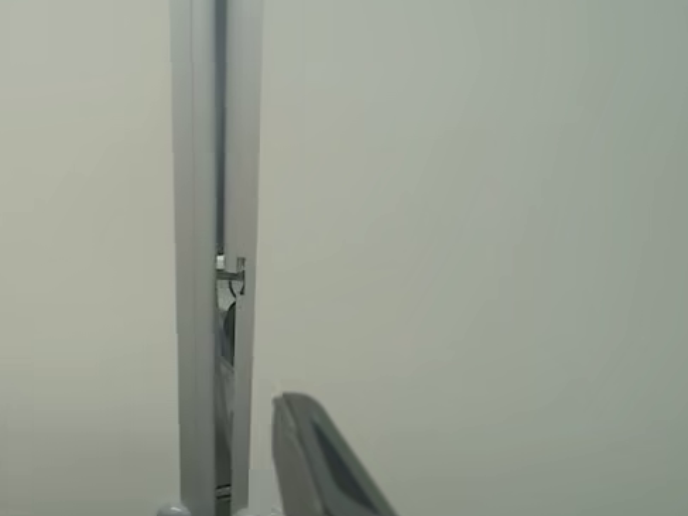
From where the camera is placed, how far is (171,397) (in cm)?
65.4

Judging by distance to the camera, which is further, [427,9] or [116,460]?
[116,460]

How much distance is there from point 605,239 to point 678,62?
130 mm

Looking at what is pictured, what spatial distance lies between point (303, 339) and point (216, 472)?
0.550 feet

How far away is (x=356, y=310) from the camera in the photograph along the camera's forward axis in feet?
2.062

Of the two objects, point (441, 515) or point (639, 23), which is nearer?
point (639, 23)

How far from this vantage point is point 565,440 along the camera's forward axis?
2.083 feet

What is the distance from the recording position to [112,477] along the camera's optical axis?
676 mm

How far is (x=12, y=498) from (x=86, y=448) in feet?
0.384

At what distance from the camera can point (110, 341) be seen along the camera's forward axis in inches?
25.46

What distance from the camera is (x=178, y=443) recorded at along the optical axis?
2.178ft

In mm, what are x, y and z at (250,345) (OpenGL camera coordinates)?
(-83, -80, -643)

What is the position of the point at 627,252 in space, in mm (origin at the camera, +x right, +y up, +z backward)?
(202, 3, -603)

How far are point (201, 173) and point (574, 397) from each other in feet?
1.158

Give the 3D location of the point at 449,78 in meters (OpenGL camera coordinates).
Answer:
(0.075, 0.136, -0.588)

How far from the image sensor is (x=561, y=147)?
0.592 metres

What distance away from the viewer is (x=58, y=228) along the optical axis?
626mm

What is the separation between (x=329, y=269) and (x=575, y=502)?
0.907 ft

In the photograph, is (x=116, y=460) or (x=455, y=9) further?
(x=116, y=460)

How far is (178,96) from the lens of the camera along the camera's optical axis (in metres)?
0.599

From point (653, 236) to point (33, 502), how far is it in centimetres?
61.8
